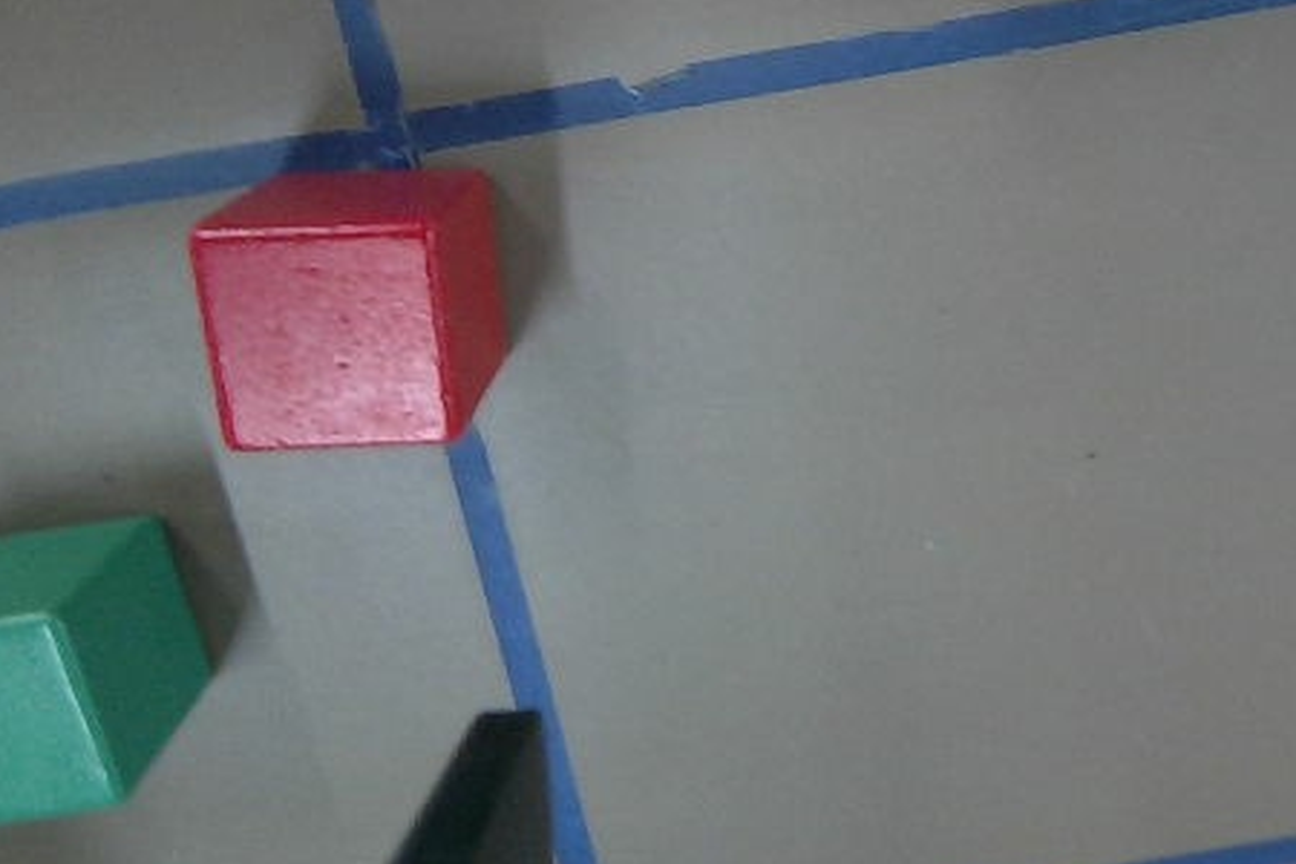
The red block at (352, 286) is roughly 2.4 in across.
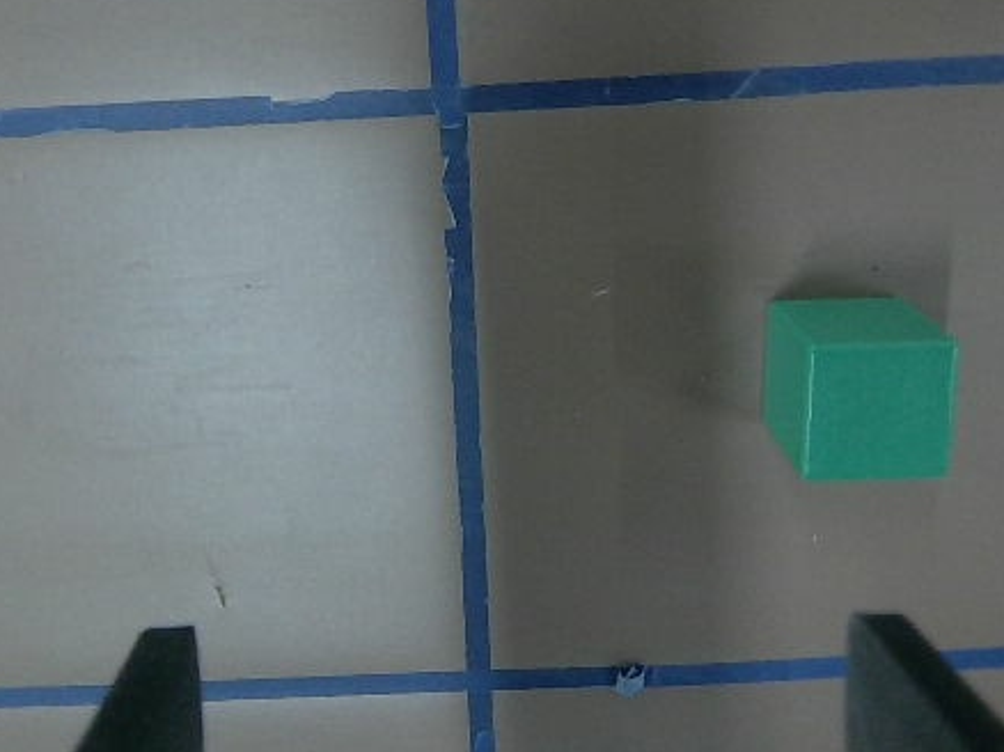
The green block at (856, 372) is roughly 2.6 in across.
